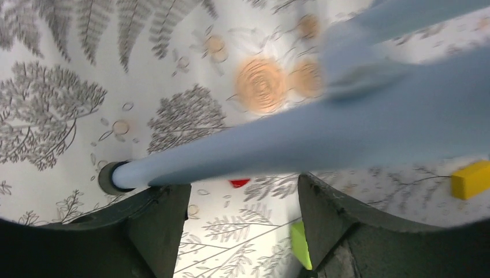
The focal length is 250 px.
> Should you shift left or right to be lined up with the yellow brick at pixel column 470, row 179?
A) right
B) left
A)
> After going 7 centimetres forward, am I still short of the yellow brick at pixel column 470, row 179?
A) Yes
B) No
B)
